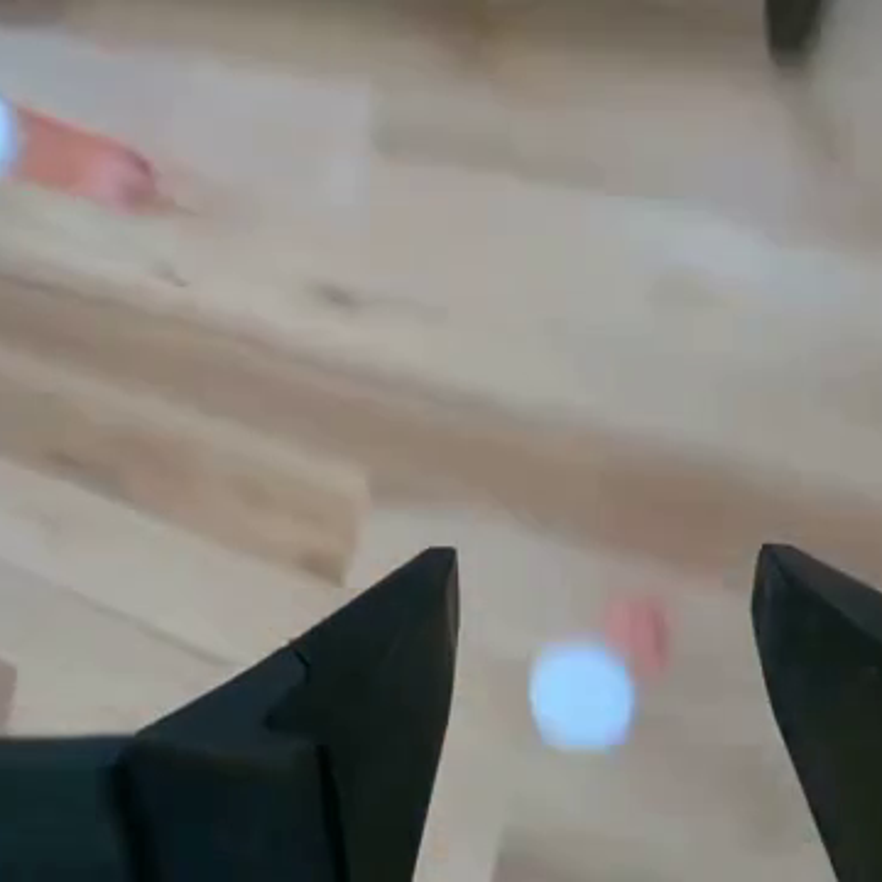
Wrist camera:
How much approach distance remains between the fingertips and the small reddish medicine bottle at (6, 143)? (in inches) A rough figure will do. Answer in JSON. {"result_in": 12}
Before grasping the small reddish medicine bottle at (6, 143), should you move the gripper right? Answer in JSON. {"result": false}
